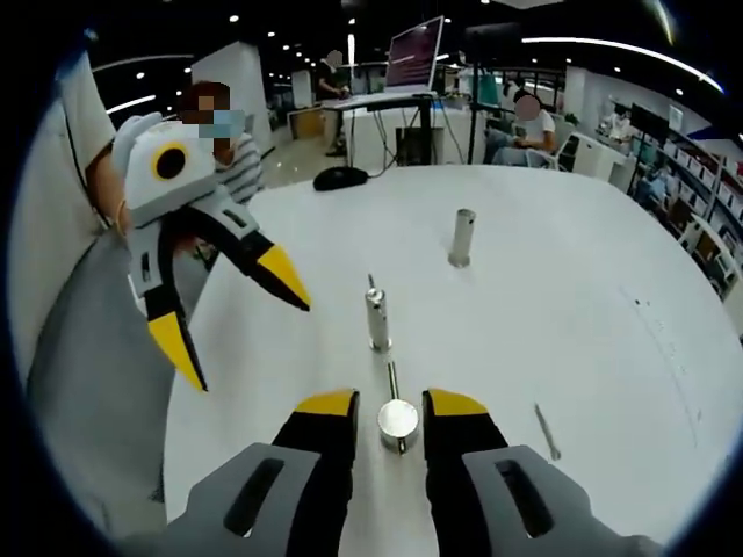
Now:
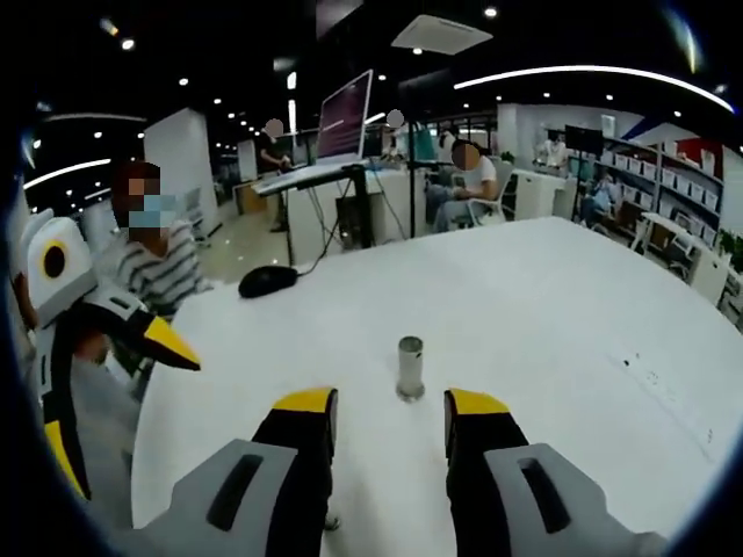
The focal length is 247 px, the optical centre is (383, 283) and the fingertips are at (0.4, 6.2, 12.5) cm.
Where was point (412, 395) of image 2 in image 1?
[460, 262]
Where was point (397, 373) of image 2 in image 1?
[450, 250]
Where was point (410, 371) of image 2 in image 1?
[463, 239]
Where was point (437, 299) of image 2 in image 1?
[488, 210]
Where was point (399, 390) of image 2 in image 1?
[451, 259]
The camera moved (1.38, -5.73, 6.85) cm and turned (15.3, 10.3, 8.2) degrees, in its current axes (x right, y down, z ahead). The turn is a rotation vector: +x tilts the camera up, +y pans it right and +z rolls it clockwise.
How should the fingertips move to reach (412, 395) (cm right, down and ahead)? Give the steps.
Match in image 1: (460, 262)
Lens distortion: too large to triangulate
Estimated depth ≈ 20.4 cm
Right of the camera ≈ 2.6 cm
Down from the camera ≈ 10.0 cm
From the fingertips = (right, down, depth) - fingertips = (2.6, 10.0, 20.4) - (0.4, 6.2, 12.5) = (2.2, 3.8, 7.9) cm
If I closed now, would that point be between the fingertips? no
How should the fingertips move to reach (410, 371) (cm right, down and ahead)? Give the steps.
Match in image 1: (463, 239)
Lens distortion: too large to triangulate
Estimated depth ≈ 18.8 cm
Right of the camera ≈ 2.1 cm
Down from the camera ≈ 7.1 cm
From the fingertips = (right, down, depth) - fingertips = (2.1, 7.1, 18.8) - (0.4, 6.2, 12.5) = (1.7, 0.9, 6.3) cm
If I closed now, would that point be between the fingertips? no
